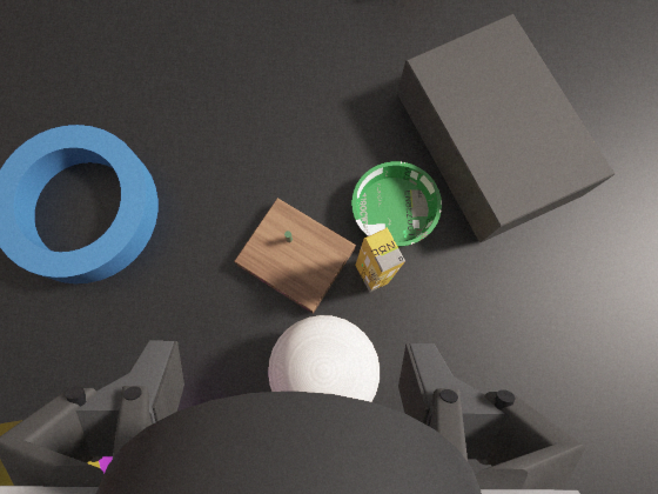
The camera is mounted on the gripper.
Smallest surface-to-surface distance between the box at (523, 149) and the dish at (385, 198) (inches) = 0.5
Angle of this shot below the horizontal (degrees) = 75
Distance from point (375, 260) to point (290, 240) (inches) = 3.0
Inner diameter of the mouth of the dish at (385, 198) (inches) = 2.2
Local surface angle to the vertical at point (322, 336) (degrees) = 56
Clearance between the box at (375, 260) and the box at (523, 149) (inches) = 2.8
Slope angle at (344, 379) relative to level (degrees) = 22
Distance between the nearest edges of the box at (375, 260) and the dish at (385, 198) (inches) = 0.2
